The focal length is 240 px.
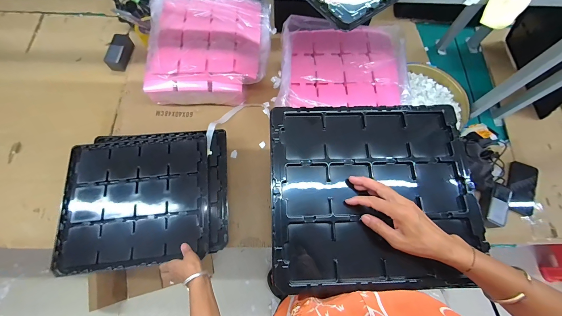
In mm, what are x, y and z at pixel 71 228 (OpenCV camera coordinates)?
(-533, 180, 622)

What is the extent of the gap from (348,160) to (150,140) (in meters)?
0.565

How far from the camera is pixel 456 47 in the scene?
960 millimetres

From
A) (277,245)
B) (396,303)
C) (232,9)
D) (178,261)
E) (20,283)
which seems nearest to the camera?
(396,303)

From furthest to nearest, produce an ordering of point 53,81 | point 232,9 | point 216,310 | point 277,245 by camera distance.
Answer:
point 53,81, point 232,9, point 216,310, point 277,245

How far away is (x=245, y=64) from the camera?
2.435 ft

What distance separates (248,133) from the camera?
2.698 feet

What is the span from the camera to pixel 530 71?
706 mm

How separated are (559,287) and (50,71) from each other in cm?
263.7

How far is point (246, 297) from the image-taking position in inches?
50.24

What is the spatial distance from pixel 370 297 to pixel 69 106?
1063 millimetres

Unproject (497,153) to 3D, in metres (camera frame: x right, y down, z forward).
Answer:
(0.696, -0.016, 0.784)

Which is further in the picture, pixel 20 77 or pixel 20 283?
pixel 20 283

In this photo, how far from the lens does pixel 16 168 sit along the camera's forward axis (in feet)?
2.464

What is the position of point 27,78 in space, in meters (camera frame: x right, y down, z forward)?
(-0.904, -0.285, 0.871)

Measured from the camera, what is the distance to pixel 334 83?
69.7 centimetres

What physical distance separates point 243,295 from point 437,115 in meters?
1.233

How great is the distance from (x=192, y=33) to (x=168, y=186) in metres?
0.469

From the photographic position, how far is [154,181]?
0.666 m

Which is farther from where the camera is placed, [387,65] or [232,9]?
[232,9]

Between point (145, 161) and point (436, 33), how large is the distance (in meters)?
1.142

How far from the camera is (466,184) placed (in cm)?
45.4

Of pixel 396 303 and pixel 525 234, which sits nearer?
pixel 396 303
